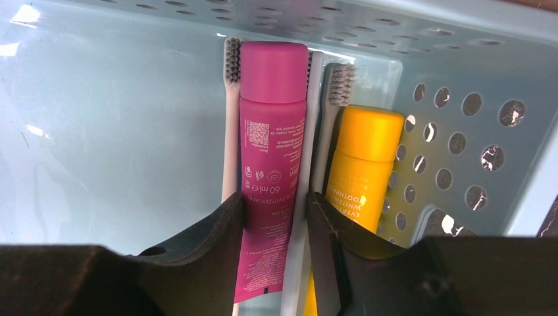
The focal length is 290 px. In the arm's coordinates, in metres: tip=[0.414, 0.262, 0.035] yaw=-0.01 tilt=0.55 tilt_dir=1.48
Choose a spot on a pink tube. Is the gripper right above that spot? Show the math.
Pink tube: pixel (272, 114)
Where the gripper would land: (264, 194)
Error right in the picture ≈ 0.004 m
Error up in the picture ≈ 0.045 m
Picture right, in the arm's axes = (cos(yaw), sin(yaw)) = (cos(-0.01), sin(-0.01)) = (1.000, -0.010)
Picture up, in the arm's axes = (-sin(yaw), cos(yaw)) = (0.010, 1.000)
Move = error right × picture right + error up × picture up = 0.004 × (1.000, -0.010) + 0.045 × (0.010, 1.000) = (0.004, 0.045) m
Goal = tip + move = (0.414, 0.262) + (0.004, 0.045) = (0.418, 0.307) m
Length of the move = √(0.004² + 0.045²) = 0.045 m
Lined up (within 0.02 m)? 0.045 ≥ 0.02, so no
